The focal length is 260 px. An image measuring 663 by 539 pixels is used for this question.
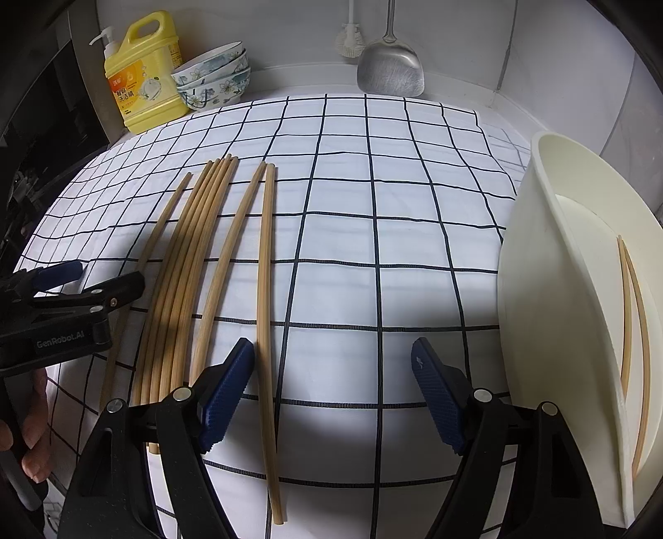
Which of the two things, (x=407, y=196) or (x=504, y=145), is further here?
(x=504, y=145)

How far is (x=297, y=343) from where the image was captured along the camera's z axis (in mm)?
122

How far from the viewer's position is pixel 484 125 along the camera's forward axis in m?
0.233

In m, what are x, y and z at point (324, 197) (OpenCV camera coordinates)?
(-0.006, -0.060, 0.173)

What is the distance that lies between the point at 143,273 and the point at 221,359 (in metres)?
0.096

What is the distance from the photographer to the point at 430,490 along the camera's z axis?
81 millimetres

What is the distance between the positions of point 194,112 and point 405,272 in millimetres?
425

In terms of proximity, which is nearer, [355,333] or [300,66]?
[355,333]

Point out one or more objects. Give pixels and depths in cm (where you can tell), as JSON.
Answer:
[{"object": "cream holder", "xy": [535, 265], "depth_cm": 7.7}, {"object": "metal spatula", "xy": [390, 67], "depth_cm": 23.6}, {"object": "brush", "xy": [349, 37]}]

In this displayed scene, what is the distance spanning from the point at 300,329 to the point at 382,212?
95 millimetres

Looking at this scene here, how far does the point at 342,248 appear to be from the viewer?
0.151 metres

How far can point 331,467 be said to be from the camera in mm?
91

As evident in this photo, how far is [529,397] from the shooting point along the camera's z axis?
77 mm

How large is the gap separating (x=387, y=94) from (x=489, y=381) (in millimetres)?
345

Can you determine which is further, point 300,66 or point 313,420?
point 300,66

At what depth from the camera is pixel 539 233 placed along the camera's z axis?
0.074 m

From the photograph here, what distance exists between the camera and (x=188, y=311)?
0.127 meters

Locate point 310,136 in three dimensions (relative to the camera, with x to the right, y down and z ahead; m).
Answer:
(-0.022, -0.145, 0.221)
